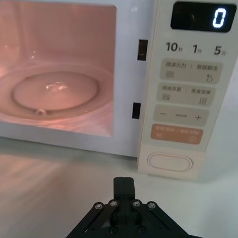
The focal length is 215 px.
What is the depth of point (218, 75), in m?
0.24
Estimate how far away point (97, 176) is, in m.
0.34
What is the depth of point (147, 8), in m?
0.21
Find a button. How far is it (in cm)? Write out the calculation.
Location: (170, 161)
Edge pixels: (147, 160), (192, 165)
Size in the image = √((192 − 147)² + (165 − 160)²) = 45 px
True size ≈ 6.5 cm
Distance from the camera = focal length × true size ÷ size in the image = 215 × 6.5 ÷ 45 = 31.1 cm
